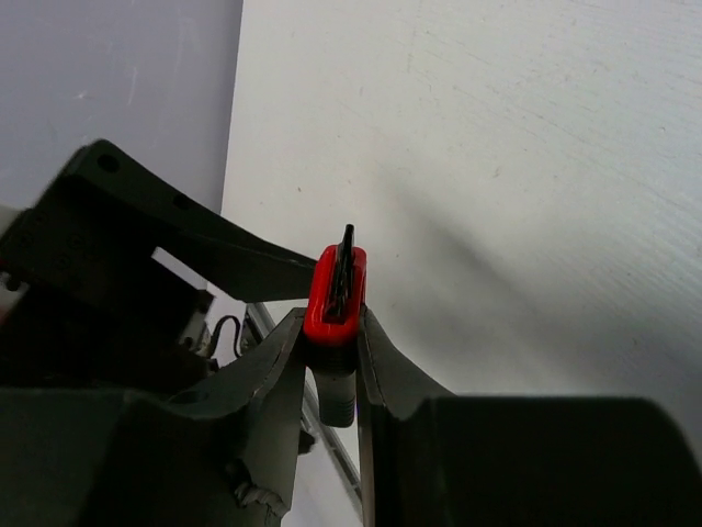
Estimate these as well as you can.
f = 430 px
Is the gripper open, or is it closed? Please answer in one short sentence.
The gripper is closed on an object.
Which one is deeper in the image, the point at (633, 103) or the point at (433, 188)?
The point at (433, 188)
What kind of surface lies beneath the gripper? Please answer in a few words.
A scuffed white surface.
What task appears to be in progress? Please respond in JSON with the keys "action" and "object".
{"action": "holding", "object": "red and black item"}
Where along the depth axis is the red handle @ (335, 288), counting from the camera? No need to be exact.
Approx. 0.13m
